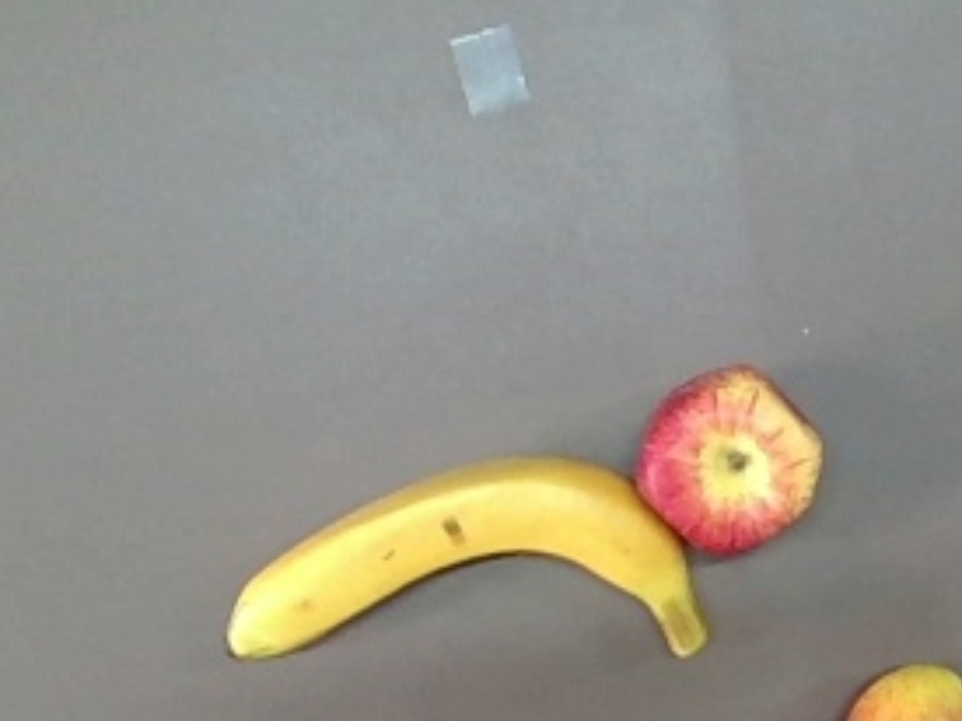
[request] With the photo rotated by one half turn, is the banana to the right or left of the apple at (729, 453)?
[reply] right
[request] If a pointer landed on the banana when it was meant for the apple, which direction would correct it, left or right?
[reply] right
